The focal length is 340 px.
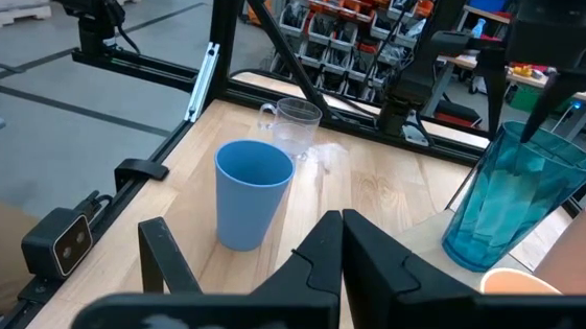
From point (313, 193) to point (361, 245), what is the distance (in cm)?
42.1

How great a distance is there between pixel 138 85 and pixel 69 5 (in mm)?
1957

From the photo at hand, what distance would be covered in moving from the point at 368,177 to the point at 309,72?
1.83 metres

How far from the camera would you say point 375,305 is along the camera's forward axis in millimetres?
68

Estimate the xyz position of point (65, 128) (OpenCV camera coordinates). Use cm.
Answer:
(-120.6, -18.9, 183.3)

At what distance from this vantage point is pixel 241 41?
11.502 ft

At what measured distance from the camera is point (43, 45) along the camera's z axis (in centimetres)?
259.8

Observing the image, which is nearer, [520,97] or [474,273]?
[474,273]

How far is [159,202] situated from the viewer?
0.41 meters

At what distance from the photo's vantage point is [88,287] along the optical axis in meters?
0.31

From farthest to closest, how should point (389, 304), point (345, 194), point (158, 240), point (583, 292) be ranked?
point (345, 194)
point (583, 292)
point (158, 240)
point (389, 304)

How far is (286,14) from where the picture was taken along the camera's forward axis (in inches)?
83.53

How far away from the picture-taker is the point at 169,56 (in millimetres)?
2911

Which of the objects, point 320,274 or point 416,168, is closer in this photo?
point 320,274

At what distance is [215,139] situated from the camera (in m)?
0.56

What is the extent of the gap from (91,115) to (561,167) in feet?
7.31

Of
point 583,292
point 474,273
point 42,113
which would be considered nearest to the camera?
point 583,292

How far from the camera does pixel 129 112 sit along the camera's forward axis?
82.87 inches

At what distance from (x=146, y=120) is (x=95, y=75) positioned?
2.243 ft

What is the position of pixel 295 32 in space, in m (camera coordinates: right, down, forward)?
(0.016, -0.825, 2.122)

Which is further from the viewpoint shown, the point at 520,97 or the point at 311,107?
the point at 520,97

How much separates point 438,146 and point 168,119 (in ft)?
5.98

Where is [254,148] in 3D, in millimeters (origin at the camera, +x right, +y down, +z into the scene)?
(-42, -17, 379)
